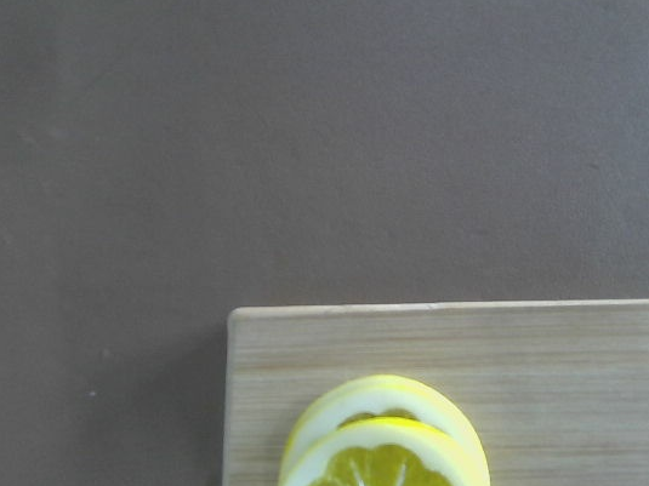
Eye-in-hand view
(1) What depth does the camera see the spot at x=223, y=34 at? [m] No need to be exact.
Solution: Approx. 0.22 meters
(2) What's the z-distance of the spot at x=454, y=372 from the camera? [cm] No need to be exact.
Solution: Approx. 17 centimeters
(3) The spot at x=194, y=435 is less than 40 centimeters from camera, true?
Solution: Yes
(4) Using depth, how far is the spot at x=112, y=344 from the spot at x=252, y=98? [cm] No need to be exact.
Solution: Approx. 10 centimeters
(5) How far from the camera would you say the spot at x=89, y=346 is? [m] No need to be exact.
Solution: Approx. 0.20 meters
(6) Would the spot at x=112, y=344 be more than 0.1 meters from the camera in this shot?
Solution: Yes
